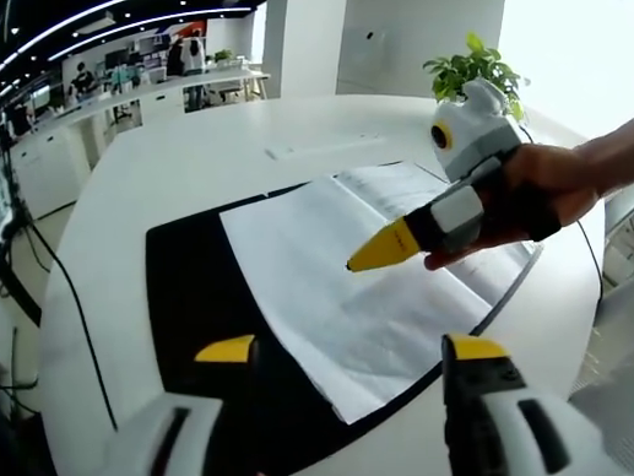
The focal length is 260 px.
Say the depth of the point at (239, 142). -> 0.54 m from the camera.
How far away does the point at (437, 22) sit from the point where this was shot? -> It's 1.80 m away.
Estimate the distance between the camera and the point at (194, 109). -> I'd estimate 3.58 m.
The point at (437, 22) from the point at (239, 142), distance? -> 2.79 m or so.
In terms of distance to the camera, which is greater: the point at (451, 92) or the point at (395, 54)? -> My answer is the point at (395, 54).
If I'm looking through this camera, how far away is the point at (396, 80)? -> I'd estimate 2.55 m.
